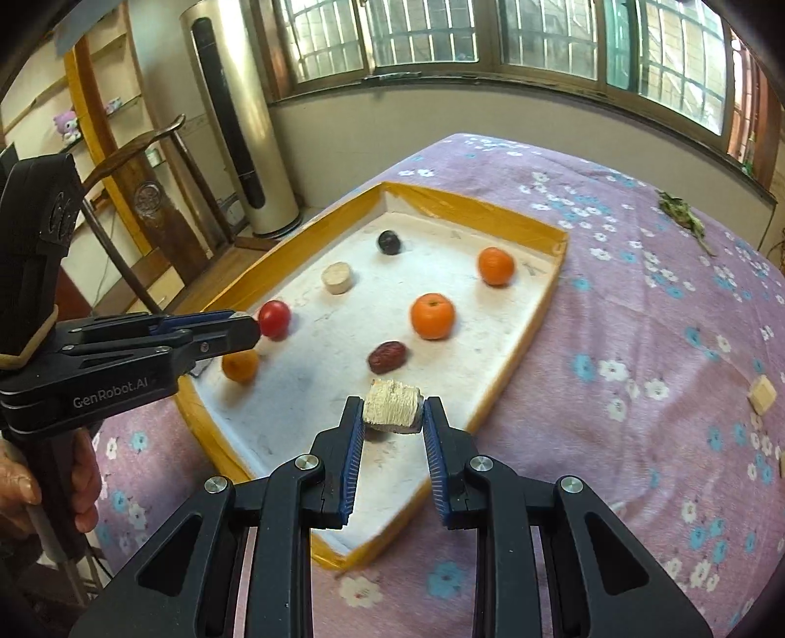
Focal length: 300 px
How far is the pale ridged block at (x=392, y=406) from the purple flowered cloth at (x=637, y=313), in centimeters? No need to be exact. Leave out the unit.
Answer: 26
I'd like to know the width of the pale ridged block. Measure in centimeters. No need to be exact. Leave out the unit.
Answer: 2
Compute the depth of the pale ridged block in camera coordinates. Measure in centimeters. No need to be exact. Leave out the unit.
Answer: 11
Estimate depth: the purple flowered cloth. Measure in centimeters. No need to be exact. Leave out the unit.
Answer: 21
